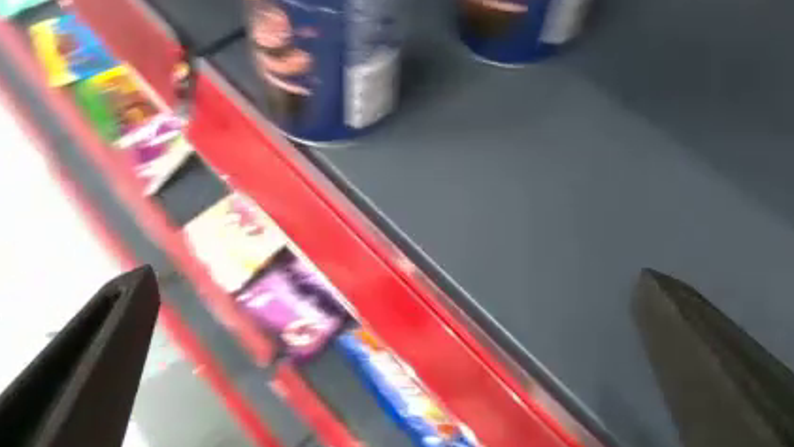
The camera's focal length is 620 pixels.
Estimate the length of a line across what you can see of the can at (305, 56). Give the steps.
True size ≈ 5.9 cm
Opposite edges: (253, 56), (398, 56)
Apparent size = 398 - 253 = 145 px
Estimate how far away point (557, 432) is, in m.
0.233
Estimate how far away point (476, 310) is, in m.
0.257
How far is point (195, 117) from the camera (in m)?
0.330
